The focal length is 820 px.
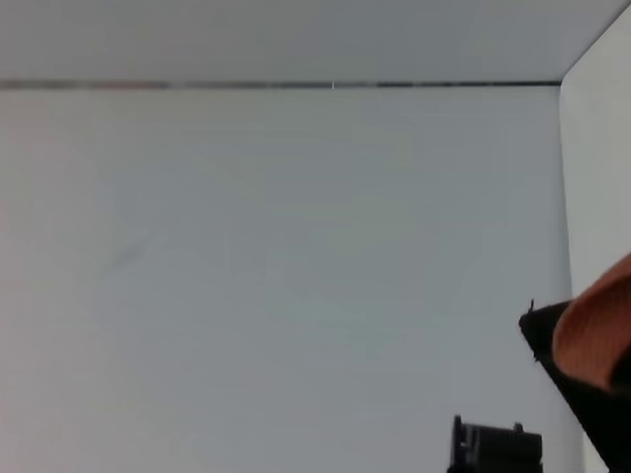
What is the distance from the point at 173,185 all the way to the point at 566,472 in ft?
1.481

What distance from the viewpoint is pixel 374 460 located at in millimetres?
751

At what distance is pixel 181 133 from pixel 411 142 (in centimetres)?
22.0

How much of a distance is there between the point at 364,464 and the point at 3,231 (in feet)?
1.281

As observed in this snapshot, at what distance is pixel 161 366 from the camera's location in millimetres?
756

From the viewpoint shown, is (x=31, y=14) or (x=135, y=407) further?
(x=135, y=407)

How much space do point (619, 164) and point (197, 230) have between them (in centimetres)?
38.0

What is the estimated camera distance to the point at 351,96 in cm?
79.1

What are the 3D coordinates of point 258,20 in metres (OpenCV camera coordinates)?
(-0.045, -0.172, 0.651)

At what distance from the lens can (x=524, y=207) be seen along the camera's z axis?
0.785m

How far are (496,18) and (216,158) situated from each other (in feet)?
0.958

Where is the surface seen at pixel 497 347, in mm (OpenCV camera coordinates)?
(172, 105, 767)

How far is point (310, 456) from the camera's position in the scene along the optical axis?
750mm

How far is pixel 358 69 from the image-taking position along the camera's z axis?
75.0cm

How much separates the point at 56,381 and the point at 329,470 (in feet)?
0.841

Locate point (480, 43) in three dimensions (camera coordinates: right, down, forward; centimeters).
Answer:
(14.2, -16.7, 69.7)

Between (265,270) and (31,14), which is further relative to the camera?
(265,270)

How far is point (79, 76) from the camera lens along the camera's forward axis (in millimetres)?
764

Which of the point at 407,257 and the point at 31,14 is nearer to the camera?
the point at 31,14

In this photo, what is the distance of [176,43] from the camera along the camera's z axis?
2.277 feet

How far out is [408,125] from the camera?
790 millimetres
